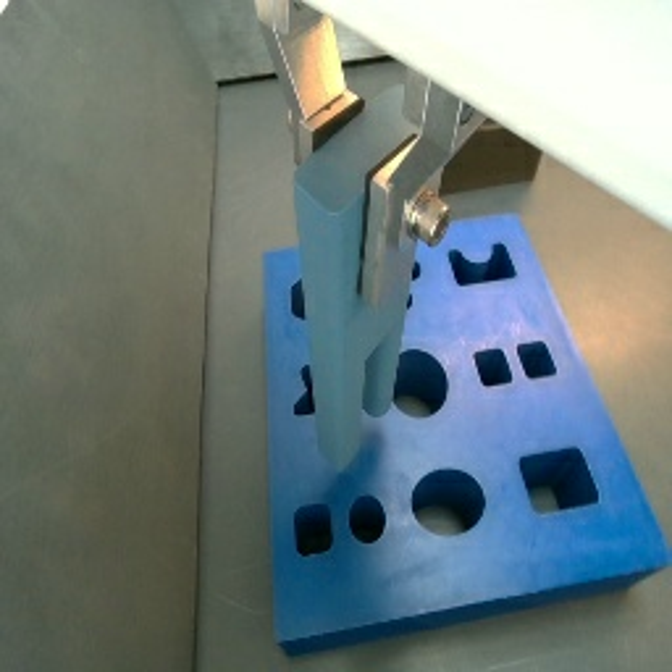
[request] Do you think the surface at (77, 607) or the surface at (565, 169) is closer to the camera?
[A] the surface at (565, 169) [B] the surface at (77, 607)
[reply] B
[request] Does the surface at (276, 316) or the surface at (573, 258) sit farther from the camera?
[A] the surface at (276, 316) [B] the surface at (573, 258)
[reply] B
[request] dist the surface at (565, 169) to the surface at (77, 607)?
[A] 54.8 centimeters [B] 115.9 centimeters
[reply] A
